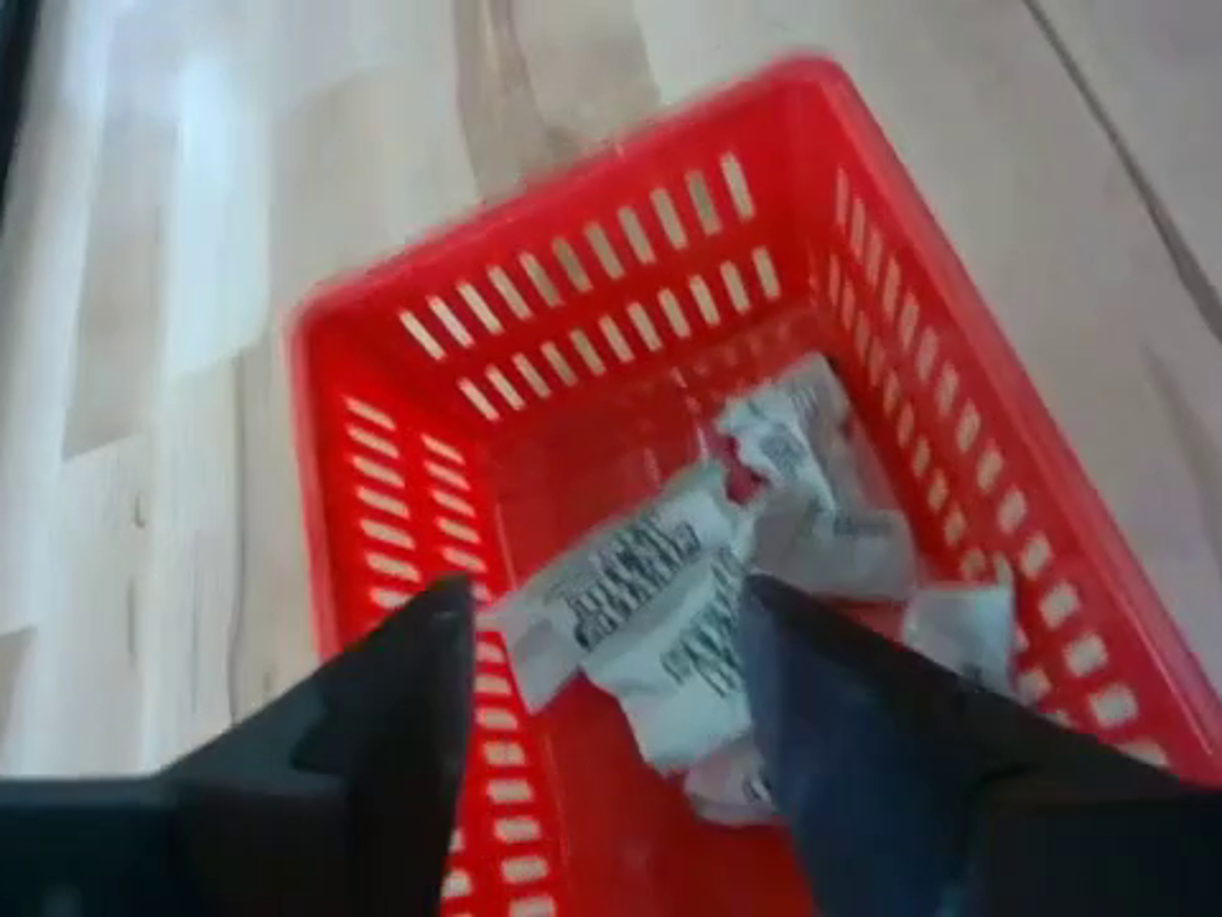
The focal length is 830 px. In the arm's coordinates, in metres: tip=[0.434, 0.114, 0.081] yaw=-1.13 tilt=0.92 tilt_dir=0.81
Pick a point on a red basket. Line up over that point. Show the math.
Red basket: at (734, 510)
Where the gripper would land: (697, 677)
Gap right in the image ~ 0.009 m
Gap up in the image ~ 0.033 m
Image right, in the arm's axes = (cos(yaw), sin(yaw)) = (cos(-1.13), sin(-1.13)) = (0.427, -0.904)
Image up, in the arm's axes = (-sin(yaw), cos(yaw)) = (0.904, 0.427)
Move = gap right * image right + gap up * image up = 0.009 * (0.427, -0.904) + 0.033 * (0.904, 0.427) = (0.034, 0.006) m
New position = tip + move = (0.434, 0.114) + (0.034, 0.006) = (0.468, 0.120) m
Distance to move = sqrt(0.034**2 + 0.006**2) = 0.035 m
Lined up before moving (within 0.02 m)? 0.035 >= 0.02, so no
